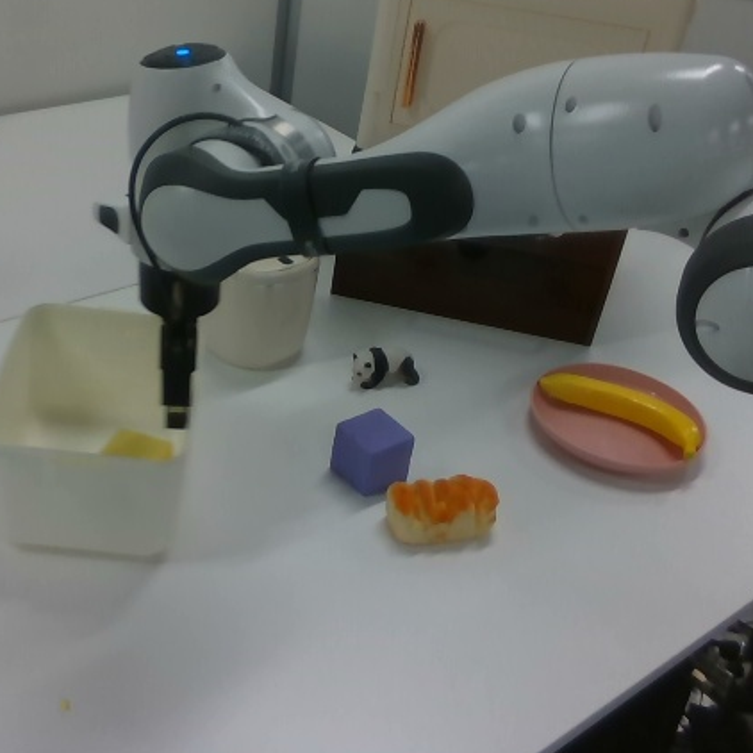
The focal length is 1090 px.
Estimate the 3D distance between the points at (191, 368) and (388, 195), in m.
0.35
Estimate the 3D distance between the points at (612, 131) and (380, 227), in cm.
15.3
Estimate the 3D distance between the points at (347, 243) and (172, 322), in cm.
27.9
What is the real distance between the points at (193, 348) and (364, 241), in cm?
31.1
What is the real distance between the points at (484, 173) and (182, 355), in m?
0.36
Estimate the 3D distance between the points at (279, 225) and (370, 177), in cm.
7.6
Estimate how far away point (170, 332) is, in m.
0.97
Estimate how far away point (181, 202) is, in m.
0.76
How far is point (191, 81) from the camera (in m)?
0.83
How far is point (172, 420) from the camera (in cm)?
100.4
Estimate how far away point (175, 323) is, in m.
0.96
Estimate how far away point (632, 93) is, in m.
0.64
